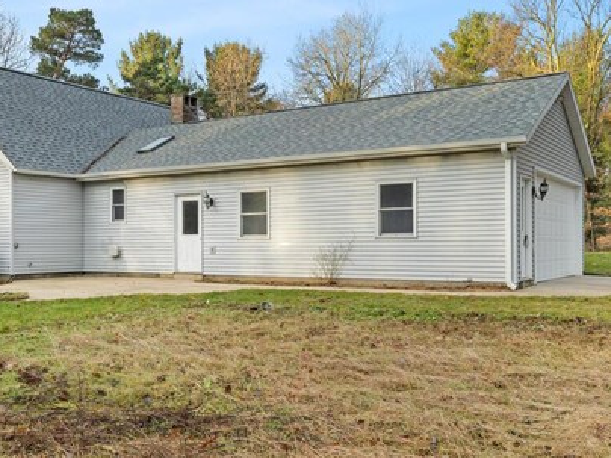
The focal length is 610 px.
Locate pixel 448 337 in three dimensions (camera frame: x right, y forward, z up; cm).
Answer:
(147, 659, -113)

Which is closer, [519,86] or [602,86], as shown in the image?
[519,86]

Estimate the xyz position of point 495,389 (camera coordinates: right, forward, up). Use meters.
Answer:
(1.33, 4.52, -1.14)

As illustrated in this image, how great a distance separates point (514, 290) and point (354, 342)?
6091 millimetres

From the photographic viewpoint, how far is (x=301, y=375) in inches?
191

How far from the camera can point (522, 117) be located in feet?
40.1

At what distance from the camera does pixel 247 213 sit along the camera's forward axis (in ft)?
47.0

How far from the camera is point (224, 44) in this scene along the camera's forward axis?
36499mm

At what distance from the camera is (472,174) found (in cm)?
1204

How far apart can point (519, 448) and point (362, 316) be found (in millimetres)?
4780

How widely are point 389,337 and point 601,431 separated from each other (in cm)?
306

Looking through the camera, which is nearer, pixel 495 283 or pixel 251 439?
pixel 251 439

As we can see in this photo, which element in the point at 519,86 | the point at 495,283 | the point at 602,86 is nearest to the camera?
the point at 495,283

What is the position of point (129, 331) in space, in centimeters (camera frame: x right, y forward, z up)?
(-202, 682, -118)

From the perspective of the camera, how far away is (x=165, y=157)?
15.7m

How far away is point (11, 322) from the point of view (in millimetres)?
7334

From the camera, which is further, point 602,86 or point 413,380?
point 602,86

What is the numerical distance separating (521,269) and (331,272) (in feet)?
12.1

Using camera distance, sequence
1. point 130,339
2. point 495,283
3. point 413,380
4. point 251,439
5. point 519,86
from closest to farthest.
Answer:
point 251,439 → point 413,380 → point 130,339 → point 495,283 → point 519,86

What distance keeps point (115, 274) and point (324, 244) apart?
608cm

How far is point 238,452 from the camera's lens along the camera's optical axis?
124 inches

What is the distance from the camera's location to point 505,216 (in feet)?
38.3

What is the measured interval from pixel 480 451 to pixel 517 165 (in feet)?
31.1
